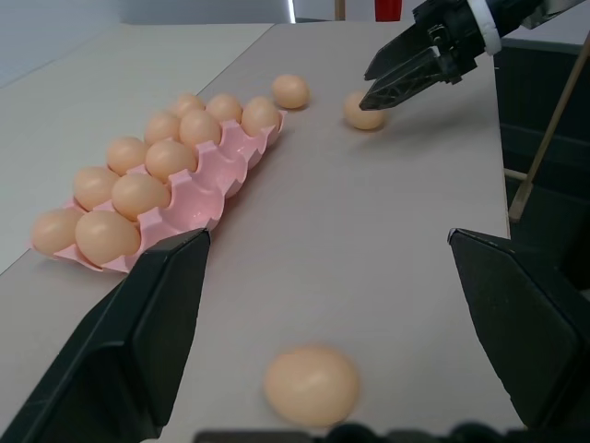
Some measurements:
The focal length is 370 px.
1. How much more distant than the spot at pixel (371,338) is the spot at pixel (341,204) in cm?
9.2cm behind.
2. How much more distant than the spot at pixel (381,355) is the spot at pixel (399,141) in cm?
15.6cm behind.
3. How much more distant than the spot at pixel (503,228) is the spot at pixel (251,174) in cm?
8.7cm behind.
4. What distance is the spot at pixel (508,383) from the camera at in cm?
The spot at pixel (508,383) sits about 7.7cm away.
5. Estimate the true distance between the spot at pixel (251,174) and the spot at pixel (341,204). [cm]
approx 10.0cm
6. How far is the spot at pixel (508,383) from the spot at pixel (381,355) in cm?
My estimate is 13.4cm.
